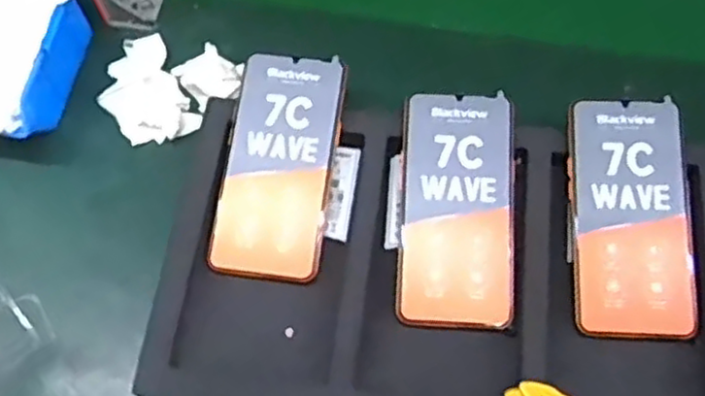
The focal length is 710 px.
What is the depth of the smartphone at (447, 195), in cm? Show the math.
Opposite edges: (453, 94), (453, 328)
True size across the view: about 16.1 cm
Size in pixels = 328 - 94 = 234 px
Distance from the camera = focal length * true size / size in pixels = 710 * 16.1 / 234 = 48.9 cm
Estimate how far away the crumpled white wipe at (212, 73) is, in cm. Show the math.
Opposite edges: (196, 101), (244, 64)
True size across the view: about 4.7 cm
Size in pixels = sqrt((244 - 196)^2 + (101 - 64)^2) = 61 px
Distance from the camera = focal length * true size / size in pixels = 710 * 4.7 / 61 = 54.7 cm
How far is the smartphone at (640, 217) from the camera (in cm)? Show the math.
Opposite edges: (618, 101), (635, 338)
True size across the view: about 16.0 cm
Size in pixels = sqrt((635 - 618)^2 + (338 - 101)^2) = 238 px
Distance from the camera = focal length * true size / size in pixels = 710 * 16.0 / 238 = 47.7 cm
